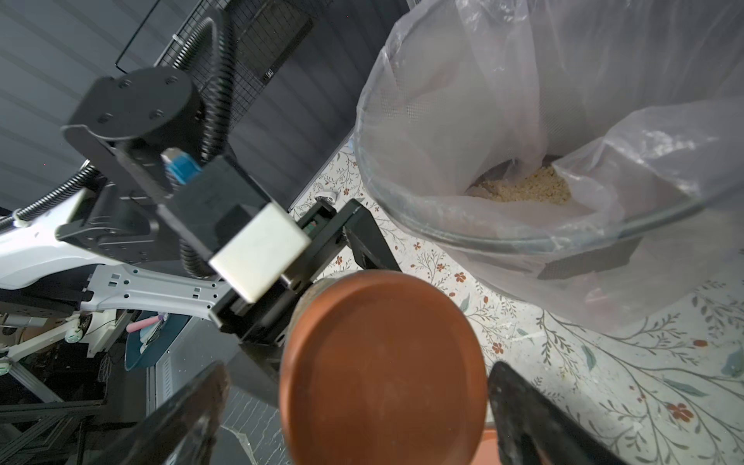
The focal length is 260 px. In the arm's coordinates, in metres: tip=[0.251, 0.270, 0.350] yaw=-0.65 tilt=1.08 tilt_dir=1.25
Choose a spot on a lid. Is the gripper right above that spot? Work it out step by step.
Lid: at (383, 378)
Spot straight below the gripper: (362, 376)
Offset right in the picture ≈ 0.011 m
Offset up in the picture ≈ -0.001 m
Picture right, in the arm's axes = (cos(yaw), sin(yaw)) = (cos(-0.65), sin(-0.65)) = (0.796, -0.605)
Picture up, in the arm's axes = (-sin(yaw), cos(yaw)) = (0.605, 0.796)
Move = offset right × picture right + offset up × picture up = 0.011 × (0.796, -0.605) + (-0.001) × (0.605, 0.796) = (0.008, -0.007) m
New position = tip + move = (0.251, 0.270) + (0.008, -0.007) = (0.259, 0.263) m
Distance to move = √(0.008² + (-0.007)²) = 0.011 m
Lined up (within 0.02 m)? 0.011 < 0.02, so yes
